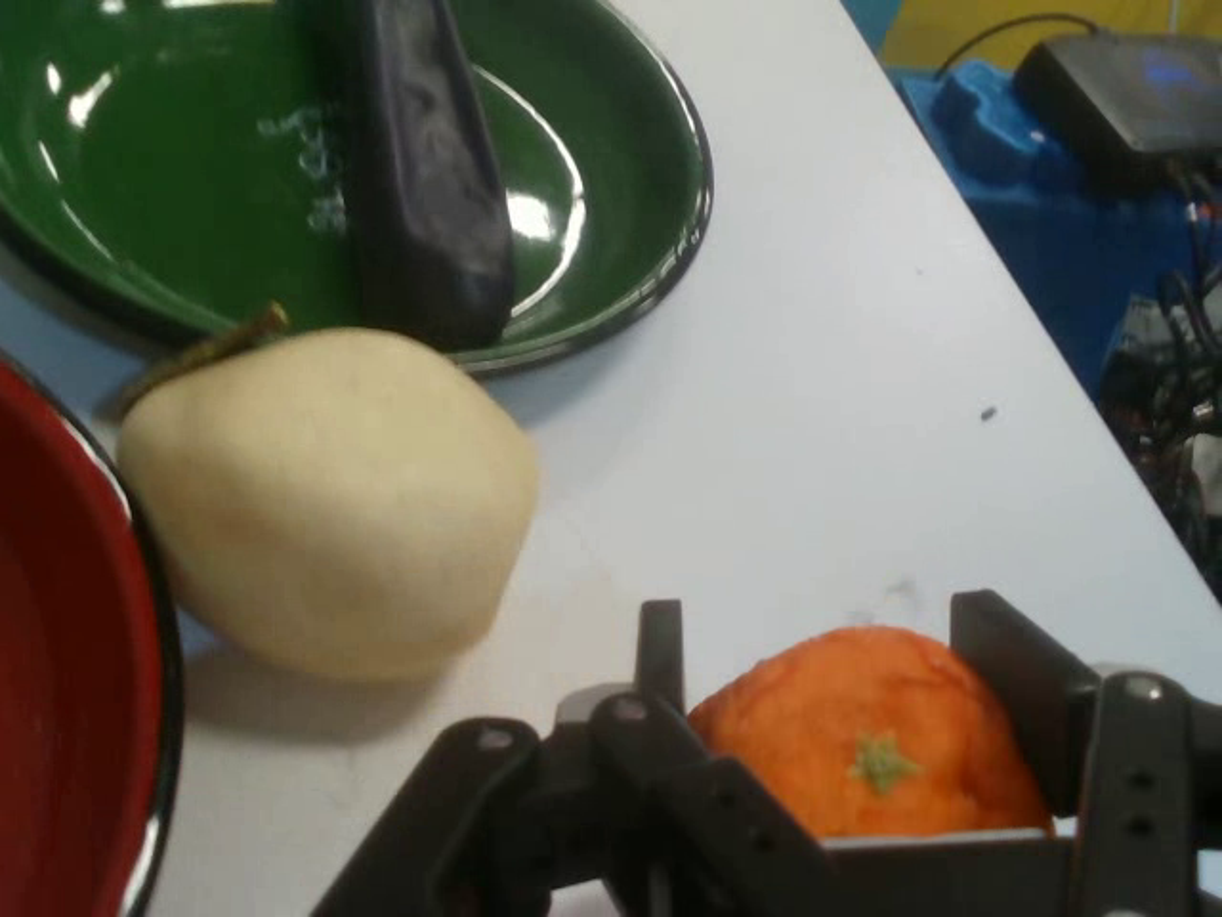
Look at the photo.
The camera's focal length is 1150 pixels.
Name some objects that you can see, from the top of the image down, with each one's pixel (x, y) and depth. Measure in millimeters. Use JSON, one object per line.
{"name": "black electronic box", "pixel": [1131, 107], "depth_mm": 913}
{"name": "green plate", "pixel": [176, 167], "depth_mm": 349}
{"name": "dark purple eggplant", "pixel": [428, 207], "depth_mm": 312}
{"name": "blue plastic container", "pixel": [1079, 258], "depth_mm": 981}
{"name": "pale yellow pear", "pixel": [344, 503], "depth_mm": 233}
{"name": "red bowl", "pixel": [92, 690], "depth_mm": 233}

